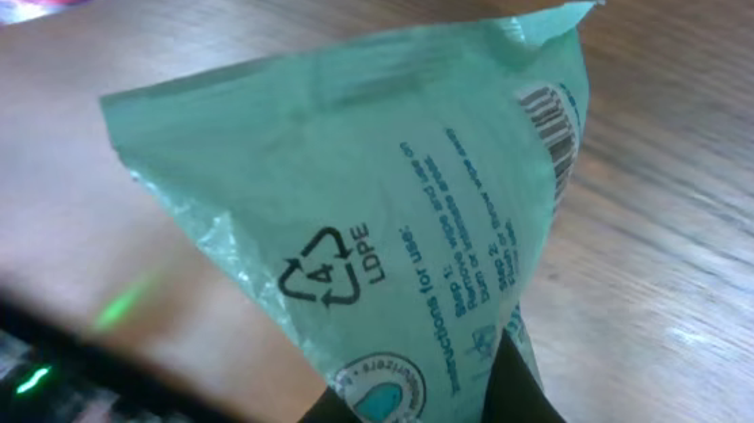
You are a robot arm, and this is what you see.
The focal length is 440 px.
Query: how far r the fingers from the packet @ column 354, row 166
Report lengths in mm.
Result: approximately 53 mm
